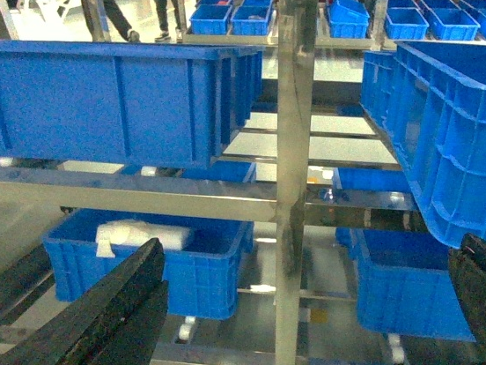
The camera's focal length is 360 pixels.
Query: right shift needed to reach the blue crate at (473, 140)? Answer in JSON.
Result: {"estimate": true}
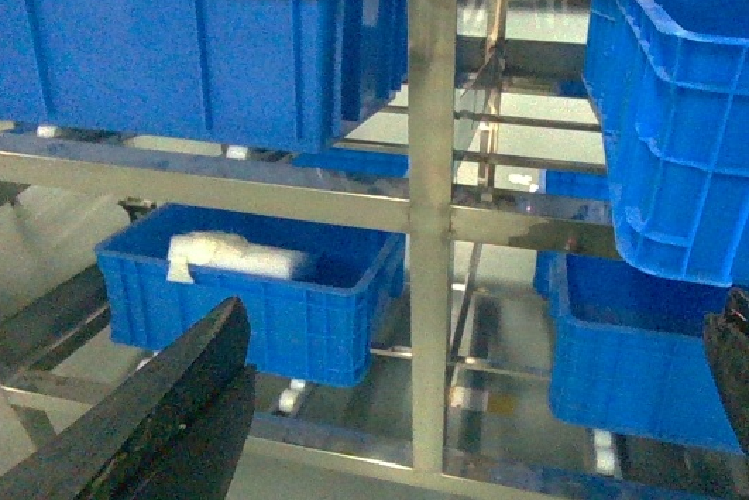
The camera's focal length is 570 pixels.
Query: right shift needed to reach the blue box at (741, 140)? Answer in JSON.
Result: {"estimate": true}
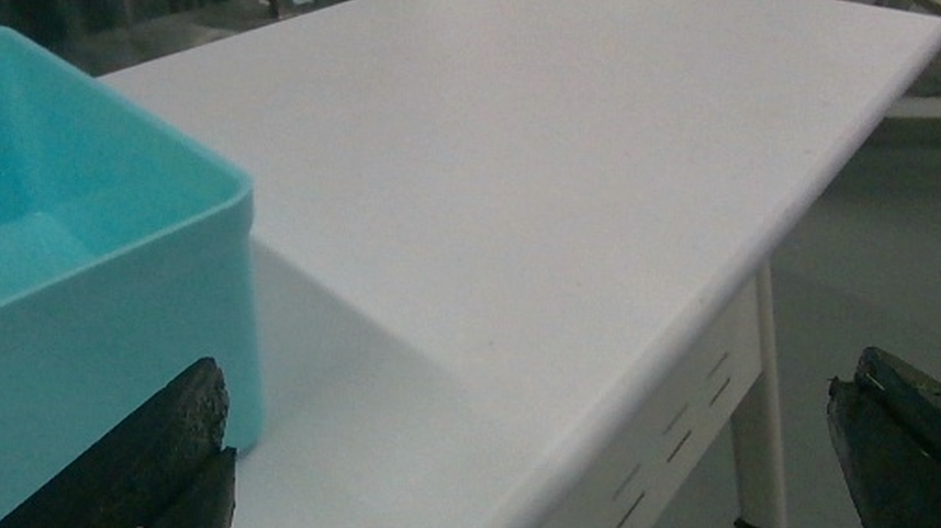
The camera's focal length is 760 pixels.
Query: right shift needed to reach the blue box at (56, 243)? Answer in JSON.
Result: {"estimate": false}
